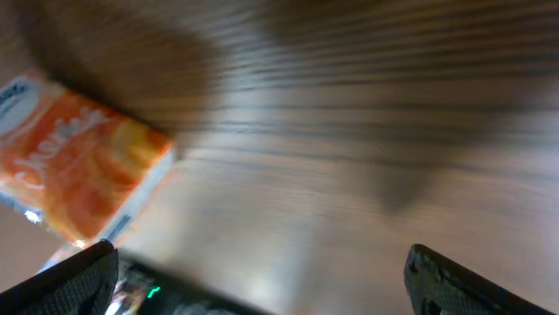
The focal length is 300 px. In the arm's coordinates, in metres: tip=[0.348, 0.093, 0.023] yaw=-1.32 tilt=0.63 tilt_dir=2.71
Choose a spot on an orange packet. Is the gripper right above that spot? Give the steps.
Orange packet: at (72, 161)
Where the gripper would land: (295, 181)
Gap right in the image ~ -0.077 m
Gap up in the image ~ 0.005 m
Image right, in the arm's axes = (cos(yaw), sin(yaw)) = (cos(-1.32), sin(-1.32)) = (0.248, -0.969)
Image up, in the arm's axes = (-sin(yaw), cos(yaw)) = (0.969, 0.248)
Move = gap right * image right + gap up * image up = -0.077 * (0.248, -0.969) + 0.005 * (0.969, 0.248) = (-0.014, 0.076) m
New position = tip + move = (0.348, 0.093) + (-0.014, 0.076) = (0.334, 0.169) m
Length of the move = sqrt((-0.014)**2 + 0.076**2) = 0.077 m
Lined up (within 0.02 m)? 0.077 >= 0.02, so no
